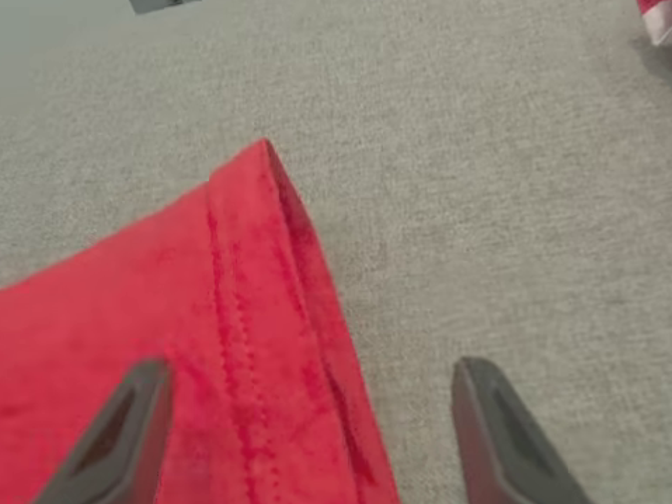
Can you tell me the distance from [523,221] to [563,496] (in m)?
0.087

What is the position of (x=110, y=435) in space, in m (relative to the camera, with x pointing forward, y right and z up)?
(0.086, -0.029, -0.024)

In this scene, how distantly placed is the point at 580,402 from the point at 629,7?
14.4 centimetres

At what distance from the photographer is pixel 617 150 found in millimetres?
168

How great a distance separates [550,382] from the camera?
126 mm

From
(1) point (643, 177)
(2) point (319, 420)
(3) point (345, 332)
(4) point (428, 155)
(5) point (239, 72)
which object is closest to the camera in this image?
(2) point (319, 420)

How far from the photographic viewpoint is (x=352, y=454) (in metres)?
0.112

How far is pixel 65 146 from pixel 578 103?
6.33 inches

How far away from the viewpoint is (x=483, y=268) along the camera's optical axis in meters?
0.149

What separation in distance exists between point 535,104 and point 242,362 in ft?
0.375

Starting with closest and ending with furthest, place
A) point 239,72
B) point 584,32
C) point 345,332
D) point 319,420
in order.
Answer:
point 319,420 → point 345,332 → point 584,32 → point 239,72

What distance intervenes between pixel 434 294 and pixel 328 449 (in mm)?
51

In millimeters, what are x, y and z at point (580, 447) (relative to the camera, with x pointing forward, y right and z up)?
(115, 41, -33)

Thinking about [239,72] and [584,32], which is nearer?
[584,32]

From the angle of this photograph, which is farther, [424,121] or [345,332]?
[424,121]

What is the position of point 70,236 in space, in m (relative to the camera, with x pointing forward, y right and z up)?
(0.191, -0.075, 0.004)

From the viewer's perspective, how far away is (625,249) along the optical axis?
14.5cm

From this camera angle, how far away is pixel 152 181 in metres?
0.202

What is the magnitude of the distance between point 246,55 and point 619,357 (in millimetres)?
178

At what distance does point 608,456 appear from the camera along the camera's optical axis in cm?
11.3

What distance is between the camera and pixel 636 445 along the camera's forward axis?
114mm

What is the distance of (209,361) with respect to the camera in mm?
121

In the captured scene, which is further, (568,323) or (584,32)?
(584,32)
